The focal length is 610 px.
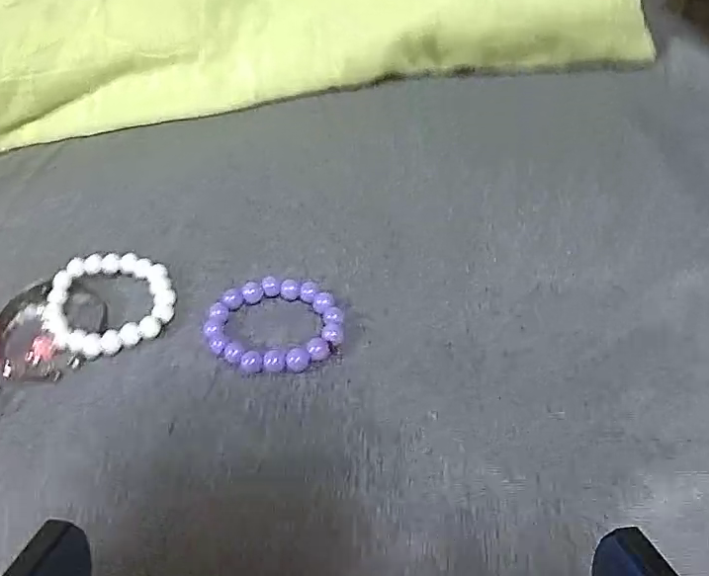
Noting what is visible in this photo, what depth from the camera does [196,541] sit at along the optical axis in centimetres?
19.4

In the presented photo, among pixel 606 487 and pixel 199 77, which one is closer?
pixel 606 487

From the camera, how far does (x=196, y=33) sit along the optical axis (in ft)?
1.400

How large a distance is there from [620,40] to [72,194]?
411 millimetres

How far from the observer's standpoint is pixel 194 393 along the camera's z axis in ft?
0.791

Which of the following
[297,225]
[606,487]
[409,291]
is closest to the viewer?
[606,487]

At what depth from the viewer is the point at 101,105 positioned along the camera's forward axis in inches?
17.03

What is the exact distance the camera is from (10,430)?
0.237 meters

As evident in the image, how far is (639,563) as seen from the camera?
0.088m

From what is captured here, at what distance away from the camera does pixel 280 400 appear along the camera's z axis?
0.770ft

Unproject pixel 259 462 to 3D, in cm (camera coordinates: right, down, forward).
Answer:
(-3.5, 6.4, 21.5)

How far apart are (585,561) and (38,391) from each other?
240 millimetres

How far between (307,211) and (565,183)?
142 millimetres

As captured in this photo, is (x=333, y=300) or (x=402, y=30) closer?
(x=333, y=300)

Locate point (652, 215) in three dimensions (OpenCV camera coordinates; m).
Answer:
(0.158, -0.041, 0.296)

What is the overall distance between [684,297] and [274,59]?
1.036 feet

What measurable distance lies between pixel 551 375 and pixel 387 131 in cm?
20.2

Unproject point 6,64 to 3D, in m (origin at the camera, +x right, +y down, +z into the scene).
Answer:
(-0.273, -0.185, 0.405)

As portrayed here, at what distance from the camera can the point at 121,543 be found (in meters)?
0.195

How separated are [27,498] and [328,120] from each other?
11.42 inches

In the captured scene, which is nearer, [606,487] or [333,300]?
[606,487]

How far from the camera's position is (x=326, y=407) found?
23.0 centimetres

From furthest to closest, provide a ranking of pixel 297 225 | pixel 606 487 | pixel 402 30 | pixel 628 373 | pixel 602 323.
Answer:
pixel 402 30
pixel 297 225
pixel 602 323
pixel 628 373
pixel 606 487
